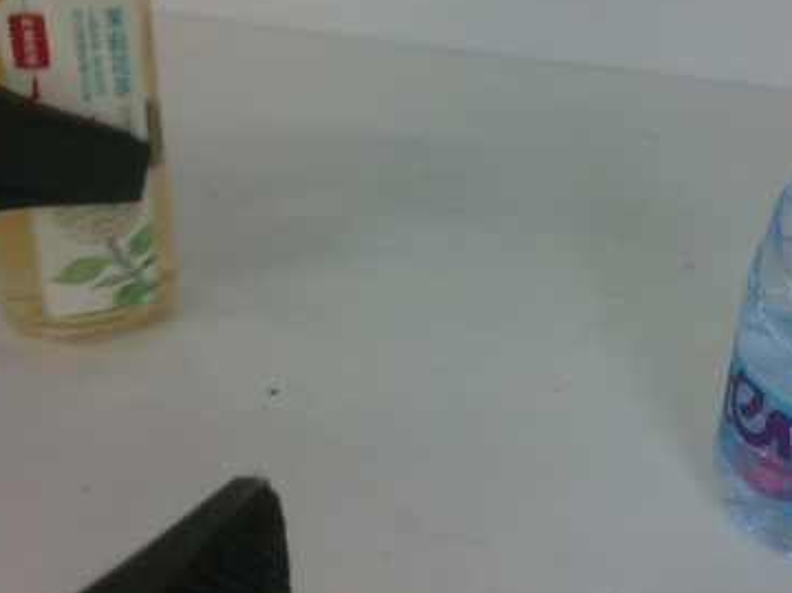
The tea bottle is located 25.7 centimeters from the end effector's fingertips.
